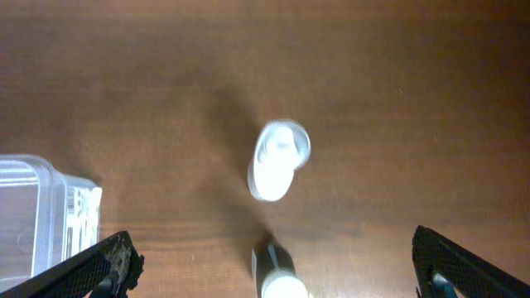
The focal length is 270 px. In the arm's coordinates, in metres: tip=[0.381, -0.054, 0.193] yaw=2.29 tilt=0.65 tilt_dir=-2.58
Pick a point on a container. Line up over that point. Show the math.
Container: pixel (50, 199)
Going straight down, the gripper lands at: (241, 219)
Error right in the picture ≈ -0.136 m
Error up in the picture ≈ 0.017 m
Picture right, in the arm's axes = (cos(yaw), sin(yaw)) = (cos(2.29), sin(2.29)) = (-0.659, 0.752)
Picture up, in the arm's axes = (-sin(yaw), cos(yaw)) = (-0.752, -0.659)
Move = error right × picture right + error up × picture up = -0.136 × (-0.659, 0.752) + 0.017 × (-0.752, -0.659) = (0.077, -0.113) m
New position = tip + move = (0.381, -0.054) + (0.077, -0.113) = (0.458, -0.167) m
Distance to move = √(0.077² + (-0.113)²) = 0.137 m
Lined up to begin with (within 0.02 m)? 0.137 ≥ 0.02, so no
